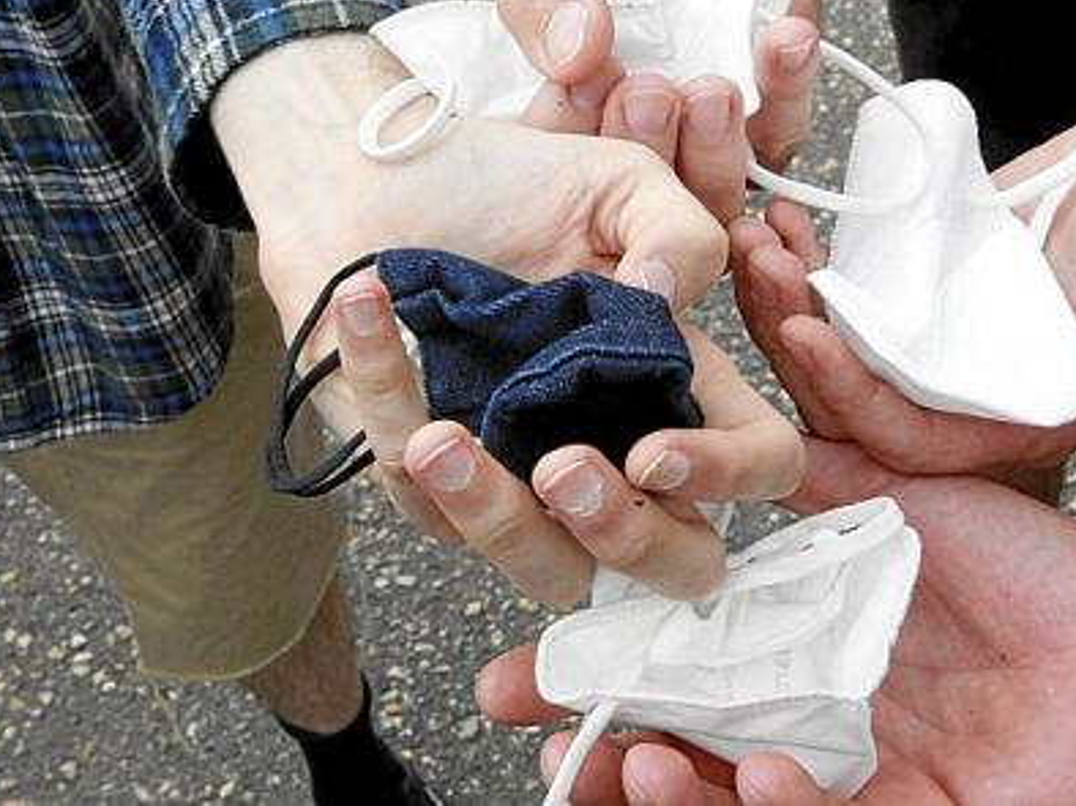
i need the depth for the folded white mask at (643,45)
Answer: 36.3 inches.
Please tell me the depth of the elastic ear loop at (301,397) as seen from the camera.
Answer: 33.1 inches.
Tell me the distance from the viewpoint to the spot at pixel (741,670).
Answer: 33.4 inches.
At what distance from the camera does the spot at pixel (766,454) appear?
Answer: 31.8 inches.
